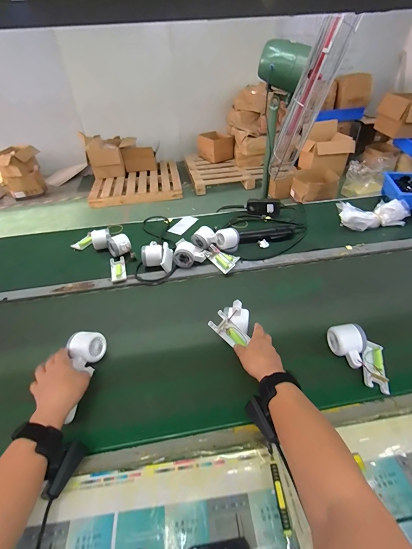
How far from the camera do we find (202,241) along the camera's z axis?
842mm

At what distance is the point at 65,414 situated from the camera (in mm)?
417

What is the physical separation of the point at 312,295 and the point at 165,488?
51.0 cm

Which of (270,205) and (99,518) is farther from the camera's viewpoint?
(270,205)

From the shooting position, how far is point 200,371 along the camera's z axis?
0.556m

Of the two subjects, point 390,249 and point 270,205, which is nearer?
point 390,249

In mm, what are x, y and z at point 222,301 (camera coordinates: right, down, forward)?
(41, 67, 701)

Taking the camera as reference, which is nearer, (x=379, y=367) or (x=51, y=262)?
(x=379, y=367)

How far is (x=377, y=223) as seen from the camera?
2.978 feet

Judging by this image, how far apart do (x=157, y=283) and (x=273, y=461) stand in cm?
49.2

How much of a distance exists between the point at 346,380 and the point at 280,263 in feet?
1.199

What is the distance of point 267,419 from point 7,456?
1.122 feet

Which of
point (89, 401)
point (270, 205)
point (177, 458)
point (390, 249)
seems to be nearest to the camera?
point (177, 458)

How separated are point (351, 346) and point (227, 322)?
24.4cm

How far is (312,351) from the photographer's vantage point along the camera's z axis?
0.576 metres

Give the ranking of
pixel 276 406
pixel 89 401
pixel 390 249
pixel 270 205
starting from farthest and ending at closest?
1. pixel 270 205
2. pixel 390 249
3. pixel 89 401
4. pixel 276 406

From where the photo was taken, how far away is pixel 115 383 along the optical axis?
54.1 centimetres

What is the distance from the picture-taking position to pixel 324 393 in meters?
0.514

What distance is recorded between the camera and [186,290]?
73.8 cm

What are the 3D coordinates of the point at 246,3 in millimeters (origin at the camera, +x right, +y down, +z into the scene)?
(62, -418, 430)

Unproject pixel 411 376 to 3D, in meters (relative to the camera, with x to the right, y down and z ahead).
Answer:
(0.391, 0.194, 0.531)

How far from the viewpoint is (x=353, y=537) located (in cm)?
23.8

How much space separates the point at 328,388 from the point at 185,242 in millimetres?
510
